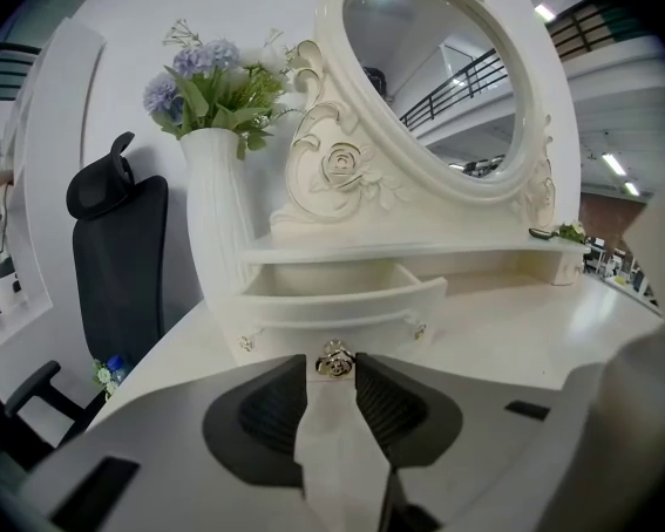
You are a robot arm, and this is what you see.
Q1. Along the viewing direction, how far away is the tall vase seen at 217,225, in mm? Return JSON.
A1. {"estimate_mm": 183}

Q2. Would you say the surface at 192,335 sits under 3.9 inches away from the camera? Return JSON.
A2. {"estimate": false}

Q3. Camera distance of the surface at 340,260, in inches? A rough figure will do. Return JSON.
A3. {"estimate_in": 6}

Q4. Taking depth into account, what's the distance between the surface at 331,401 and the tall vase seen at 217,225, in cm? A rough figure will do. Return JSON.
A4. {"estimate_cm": 21}

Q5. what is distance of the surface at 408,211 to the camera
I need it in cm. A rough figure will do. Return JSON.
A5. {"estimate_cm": 27}

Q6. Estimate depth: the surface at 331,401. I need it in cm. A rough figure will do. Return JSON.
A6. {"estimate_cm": 11}

